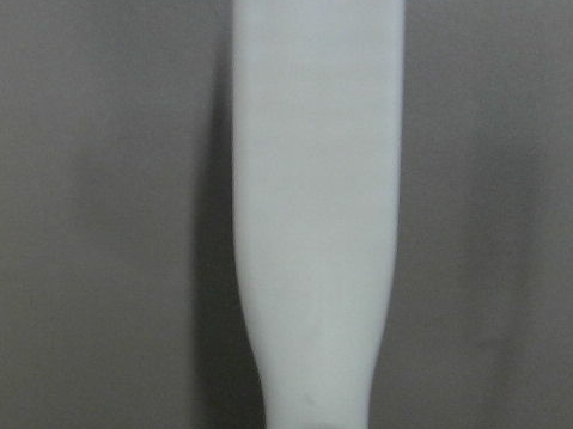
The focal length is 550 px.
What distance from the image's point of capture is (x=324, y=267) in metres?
0.109

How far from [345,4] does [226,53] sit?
0.155m

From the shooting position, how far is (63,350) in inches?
10.30

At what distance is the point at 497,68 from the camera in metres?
0.249

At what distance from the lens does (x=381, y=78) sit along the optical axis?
10.7 centimetres

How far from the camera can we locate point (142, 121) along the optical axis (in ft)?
0.830

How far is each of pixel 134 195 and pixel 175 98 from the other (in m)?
0.049

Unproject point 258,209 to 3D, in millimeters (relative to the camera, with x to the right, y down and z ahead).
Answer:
(-6, -1, 110)

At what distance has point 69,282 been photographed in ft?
0.851

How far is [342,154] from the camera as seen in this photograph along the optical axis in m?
0.107

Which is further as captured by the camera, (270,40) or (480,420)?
(480,420)

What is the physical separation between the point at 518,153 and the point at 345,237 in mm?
173

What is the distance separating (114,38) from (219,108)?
59 millimetres

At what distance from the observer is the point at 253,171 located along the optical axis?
0.360 feet

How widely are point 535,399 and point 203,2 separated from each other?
23.6 cm

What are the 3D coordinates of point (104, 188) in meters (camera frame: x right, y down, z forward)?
(-0.085, -0.012, 0.256)

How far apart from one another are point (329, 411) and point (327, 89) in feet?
0.211

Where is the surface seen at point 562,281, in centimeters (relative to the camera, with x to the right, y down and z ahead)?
(12.4, 3.0, 25.6)

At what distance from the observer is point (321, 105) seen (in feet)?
0.346

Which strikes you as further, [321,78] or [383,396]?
[383,396]

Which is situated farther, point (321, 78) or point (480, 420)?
point (480, 420)
